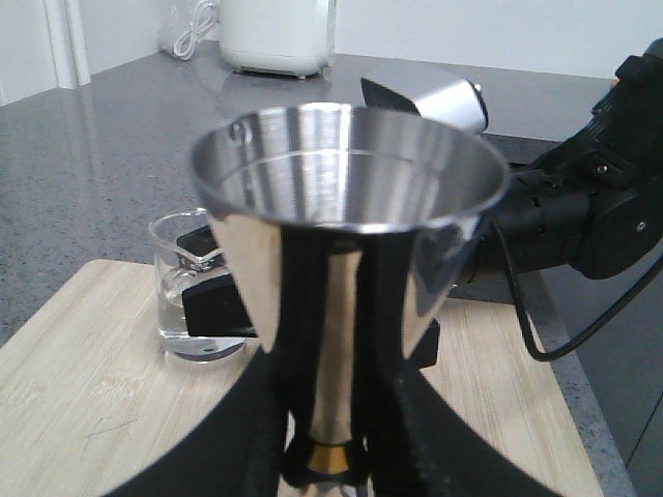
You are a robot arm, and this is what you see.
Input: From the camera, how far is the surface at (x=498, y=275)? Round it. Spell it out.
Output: twenty-eight centimetres
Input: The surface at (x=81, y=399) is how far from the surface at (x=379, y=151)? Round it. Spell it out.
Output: twenty centimetres
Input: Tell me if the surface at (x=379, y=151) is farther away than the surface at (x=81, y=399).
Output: no
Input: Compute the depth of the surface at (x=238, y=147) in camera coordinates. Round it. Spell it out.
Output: nine centimetres
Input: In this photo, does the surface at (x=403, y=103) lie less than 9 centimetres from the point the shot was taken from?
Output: no
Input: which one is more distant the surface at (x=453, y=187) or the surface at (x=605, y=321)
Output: the surface at (x=605, y=321)
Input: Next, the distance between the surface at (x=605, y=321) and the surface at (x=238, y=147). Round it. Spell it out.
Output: twenty-five centimetres
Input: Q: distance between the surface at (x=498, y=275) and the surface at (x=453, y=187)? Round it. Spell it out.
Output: nineteen centimetres
